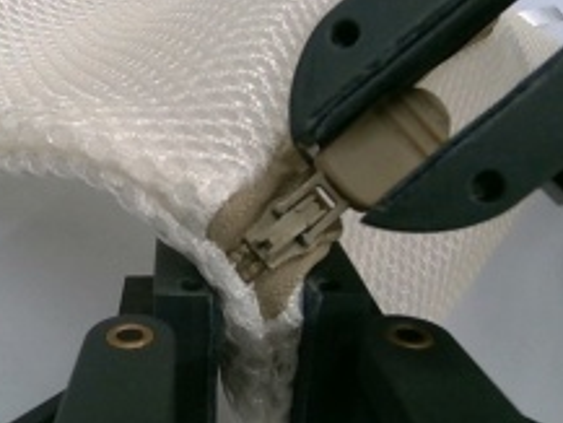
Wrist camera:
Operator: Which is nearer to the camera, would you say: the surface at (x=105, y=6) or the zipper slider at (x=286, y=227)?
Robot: When the surface at (x=105, y=6) and the zipper slider at (x=286, y=227) are compared by distance to the camera, the closer is the zipper slider at (x=286, y=227).
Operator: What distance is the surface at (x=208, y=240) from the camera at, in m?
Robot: Looking through the camera, the surface at (x=208, y=240) is about 0.071 meters away.
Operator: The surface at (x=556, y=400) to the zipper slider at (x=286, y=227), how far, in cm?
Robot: The real-world distance between the surface at (x=556, y=400) and the zipper slider at (x=286, y=227) is approximately 14.2 centimeters.
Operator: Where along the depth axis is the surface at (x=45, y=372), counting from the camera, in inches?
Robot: The distance between the lens and the surface at (x=45, y=372) is 4.1 inches.
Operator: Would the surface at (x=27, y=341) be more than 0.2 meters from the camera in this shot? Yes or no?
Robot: No
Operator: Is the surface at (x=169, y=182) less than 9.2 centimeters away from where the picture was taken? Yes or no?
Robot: Yes
